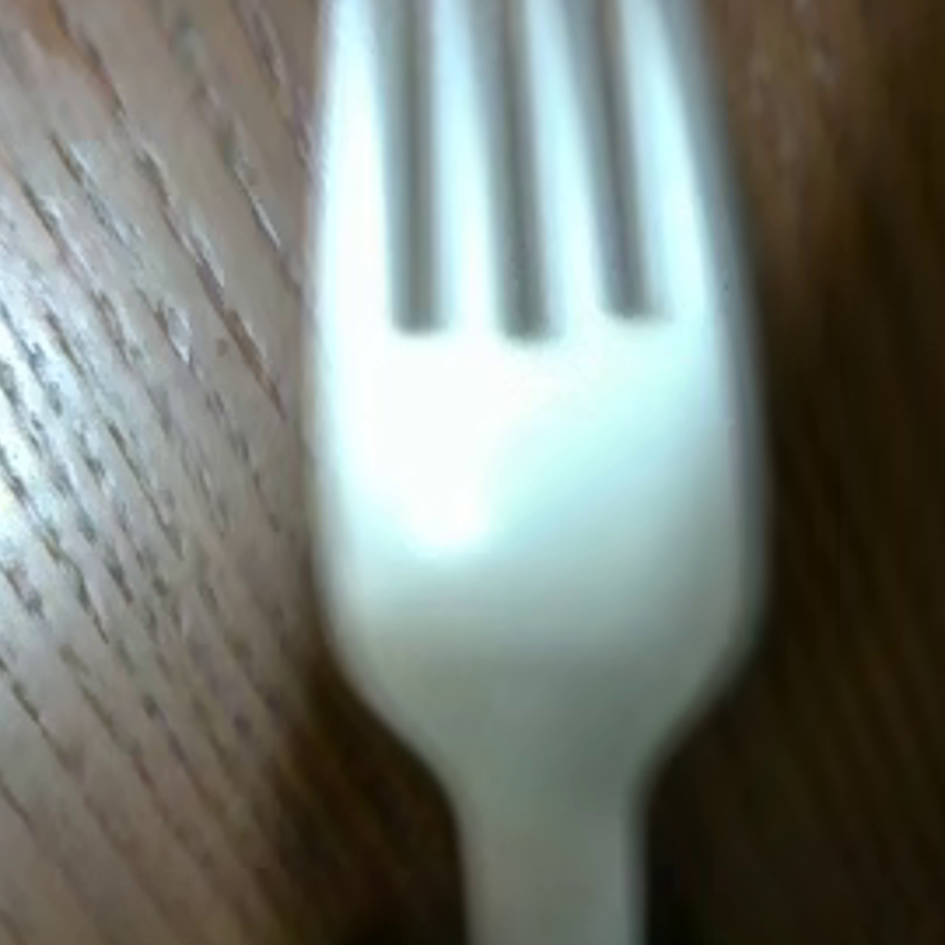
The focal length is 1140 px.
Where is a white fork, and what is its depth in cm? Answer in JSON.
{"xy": [530, 344], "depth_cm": 6.8}
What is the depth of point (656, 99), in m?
0.065
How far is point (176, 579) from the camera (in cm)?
8.1
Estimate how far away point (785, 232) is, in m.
0.074
